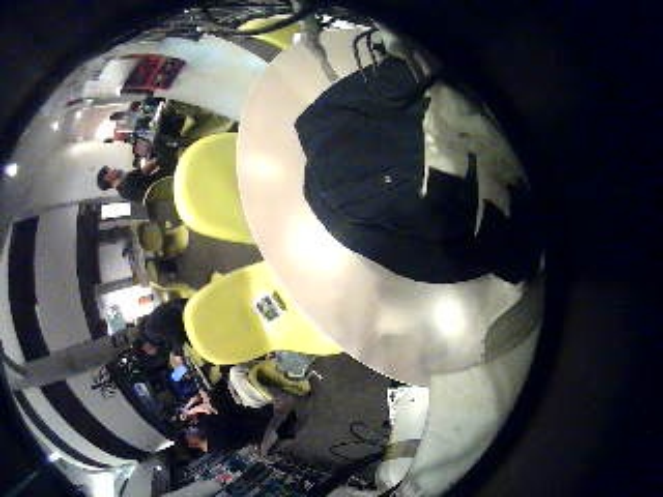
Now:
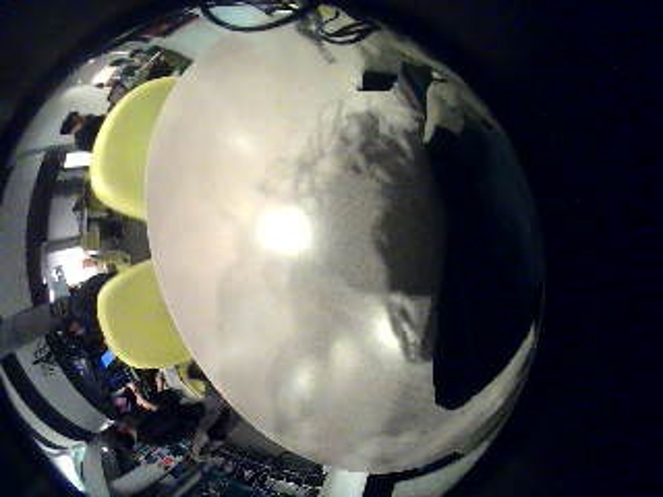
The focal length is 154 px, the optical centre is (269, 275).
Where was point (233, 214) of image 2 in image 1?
[312, 217]
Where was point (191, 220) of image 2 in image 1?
[291, 224]
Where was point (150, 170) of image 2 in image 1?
[250, 205]
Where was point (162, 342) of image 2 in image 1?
[242, 341]
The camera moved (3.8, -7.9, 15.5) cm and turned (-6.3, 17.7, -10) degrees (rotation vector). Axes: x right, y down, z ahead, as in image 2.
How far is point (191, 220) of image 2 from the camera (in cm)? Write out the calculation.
Same point in image 1: (291, 224)
Lens distortion: too large to triangulate
Depth ~ 11.3 cm
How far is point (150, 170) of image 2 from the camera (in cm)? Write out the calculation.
Same point in image 1: (250, 205)
Lens distortion: too large to triangulate
Depth ~ 13.5 cm
